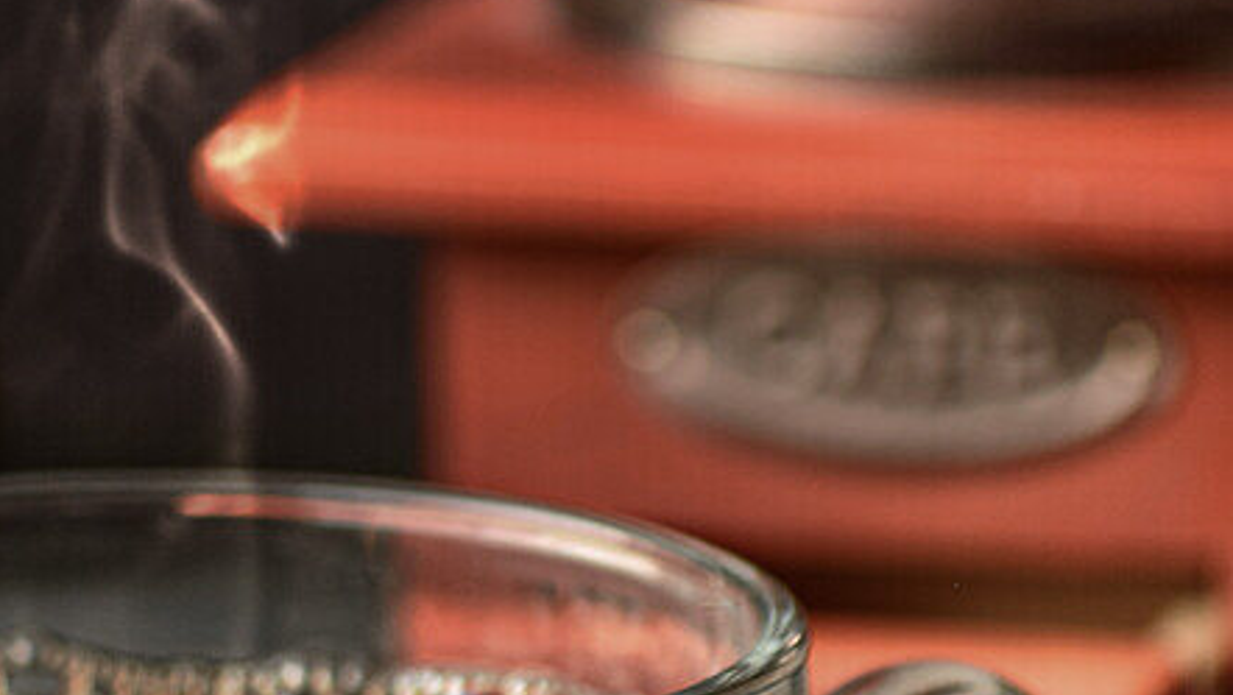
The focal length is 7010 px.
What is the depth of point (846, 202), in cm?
63.5
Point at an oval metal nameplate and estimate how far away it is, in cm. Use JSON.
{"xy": [894, 353], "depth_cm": 64.1}
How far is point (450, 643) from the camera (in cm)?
50.5
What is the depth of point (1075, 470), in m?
0.637
